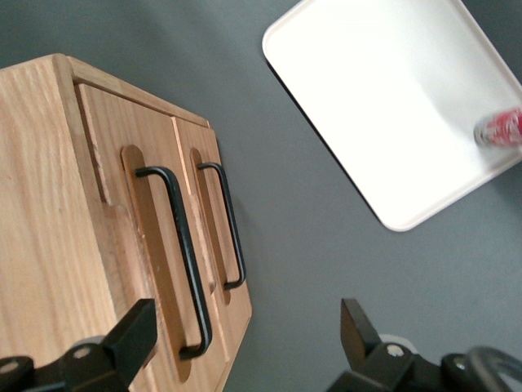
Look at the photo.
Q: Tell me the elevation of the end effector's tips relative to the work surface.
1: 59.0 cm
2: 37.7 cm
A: 2
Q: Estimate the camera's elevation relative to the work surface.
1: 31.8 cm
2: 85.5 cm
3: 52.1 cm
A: 3
